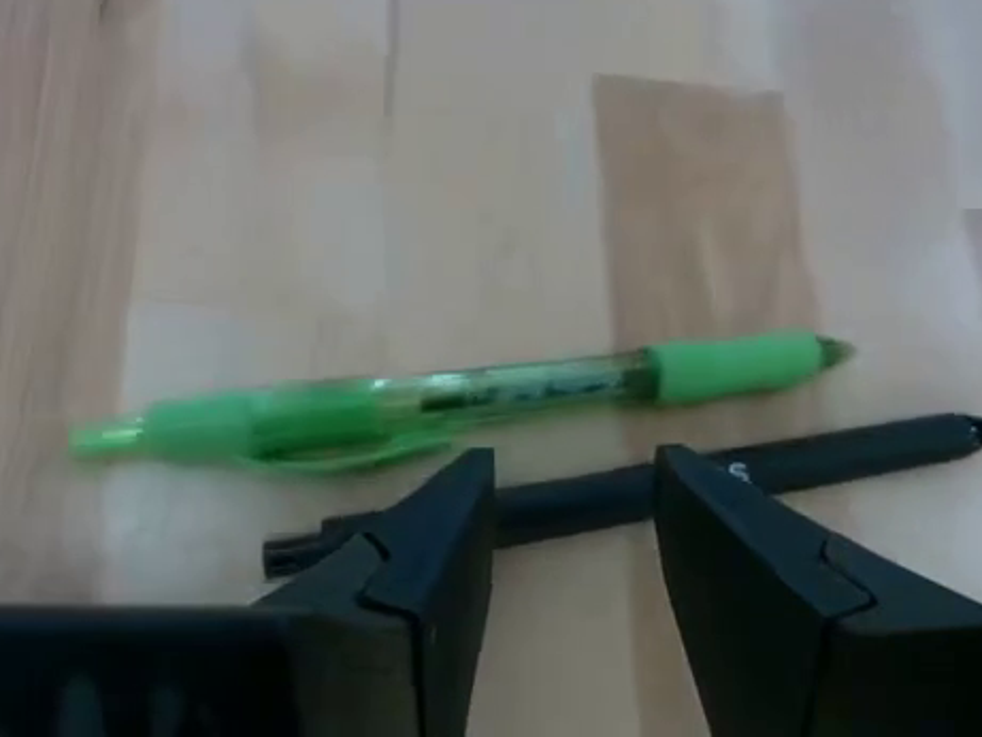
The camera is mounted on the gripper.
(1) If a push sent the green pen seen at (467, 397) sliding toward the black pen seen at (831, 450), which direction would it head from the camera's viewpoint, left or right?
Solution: right
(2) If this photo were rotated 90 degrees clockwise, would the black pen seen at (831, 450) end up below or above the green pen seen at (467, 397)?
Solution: below
